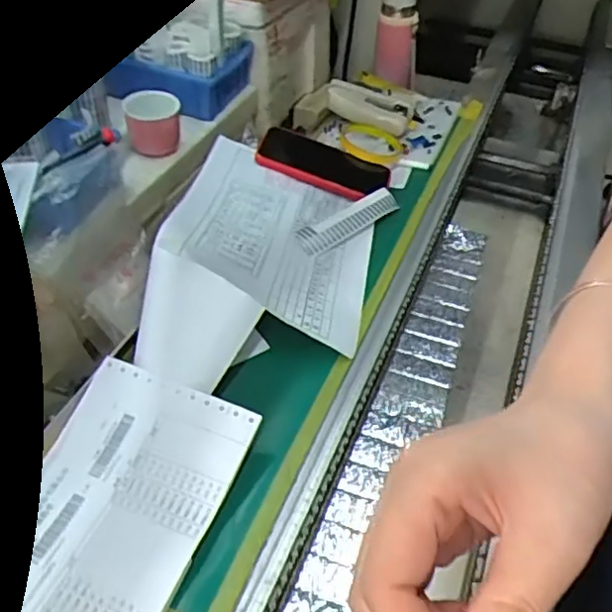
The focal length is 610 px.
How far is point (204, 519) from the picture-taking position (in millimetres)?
425

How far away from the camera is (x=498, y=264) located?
82.6 centimetres

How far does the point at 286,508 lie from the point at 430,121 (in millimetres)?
601

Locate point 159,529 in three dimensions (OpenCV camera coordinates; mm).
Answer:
(-101, 154, 420)

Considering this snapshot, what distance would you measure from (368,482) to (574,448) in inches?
15.77

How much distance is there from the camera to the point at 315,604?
0.497 m

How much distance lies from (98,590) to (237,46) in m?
0.633

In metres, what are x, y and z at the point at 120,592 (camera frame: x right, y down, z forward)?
(-0.118, 0.183, 0.390)

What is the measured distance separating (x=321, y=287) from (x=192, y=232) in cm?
13.6

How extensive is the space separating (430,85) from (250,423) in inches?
34.70

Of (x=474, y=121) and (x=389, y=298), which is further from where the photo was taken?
(x=474, y=121)

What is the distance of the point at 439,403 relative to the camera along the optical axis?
2.147ft

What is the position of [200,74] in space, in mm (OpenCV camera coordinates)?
(-126, -276, 728)

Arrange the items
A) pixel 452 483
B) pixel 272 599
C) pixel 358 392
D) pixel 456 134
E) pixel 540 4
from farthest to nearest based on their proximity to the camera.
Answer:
pixel 540 4
pixel 456 134
pixel 358 392
pixel 272 599
pixel 452 483

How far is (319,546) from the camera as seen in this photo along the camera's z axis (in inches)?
21.00

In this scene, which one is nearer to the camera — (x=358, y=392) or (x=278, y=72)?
(x=358, y=392)

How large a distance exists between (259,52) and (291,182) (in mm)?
236

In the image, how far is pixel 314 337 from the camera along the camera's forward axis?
53.2 cm

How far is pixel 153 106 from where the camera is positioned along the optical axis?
70.3cm

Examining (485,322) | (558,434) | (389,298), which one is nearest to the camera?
(558,434)

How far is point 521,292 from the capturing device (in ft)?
2.625

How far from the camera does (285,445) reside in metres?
0.489
